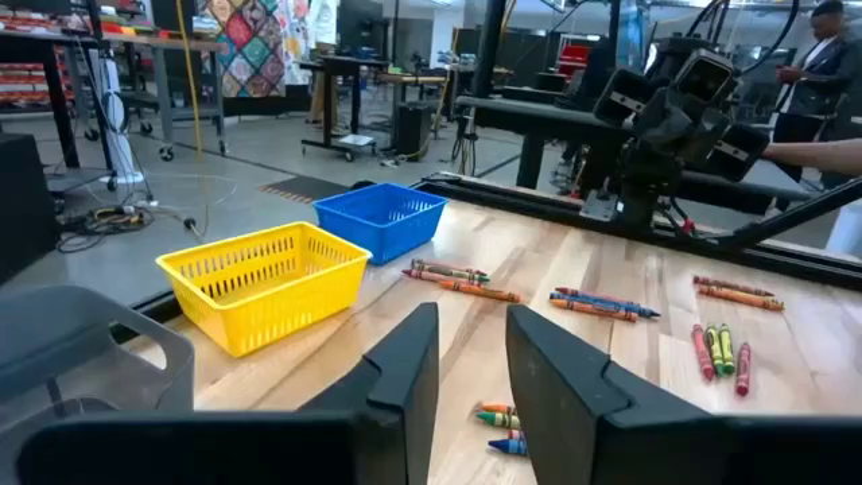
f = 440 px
1. Is it true that the yellow-green crayon at (x=722, y=330) is anywhere but the right half of the image?
No
2. From the camera's viewpoint, should the orange crayon at (x=453, y=284) be moved left or right to close the sideways gap to the yellow-green crayon at (x=722, y=330)?
Right
3. The red crayon at (x=705, y=361) gets reached by a sideways scan starting at the image centre if the scan goes which way, left or right?
Right
4. Suppose the orange crayon at (x=453, y=284) was accidentally set down in the red crayon at (x=705, y=361)'s spot. To return it, should it go left or right in this view?
Left
